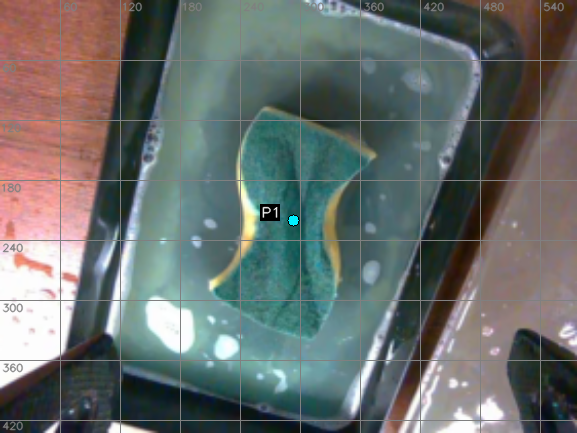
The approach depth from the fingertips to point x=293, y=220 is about 12.0 centimetres.
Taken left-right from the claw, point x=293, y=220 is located 1.2 centimetres left.
